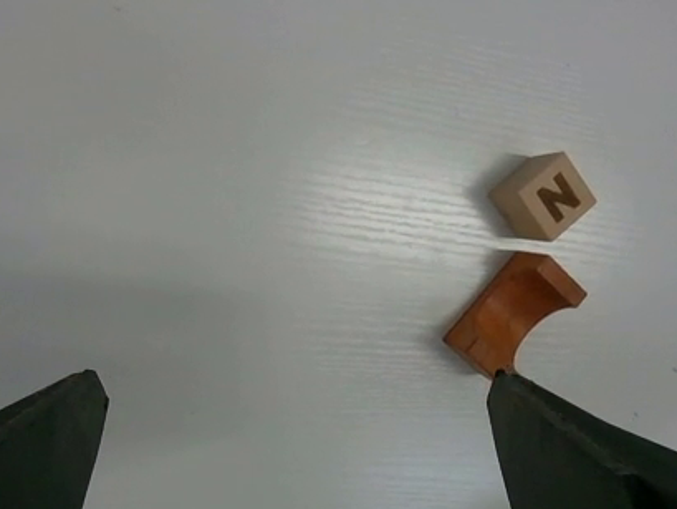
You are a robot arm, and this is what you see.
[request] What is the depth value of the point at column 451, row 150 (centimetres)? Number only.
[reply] 31.8
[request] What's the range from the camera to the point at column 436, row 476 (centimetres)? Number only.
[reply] 32.9
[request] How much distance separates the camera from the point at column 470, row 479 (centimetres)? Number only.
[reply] 33.4
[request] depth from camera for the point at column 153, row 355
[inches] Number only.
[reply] 11.6
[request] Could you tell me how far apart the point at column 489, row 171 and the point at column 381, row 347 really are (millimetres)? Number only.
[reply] 101
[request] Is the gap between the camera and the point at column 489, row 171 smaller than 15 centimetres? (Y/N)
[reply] N
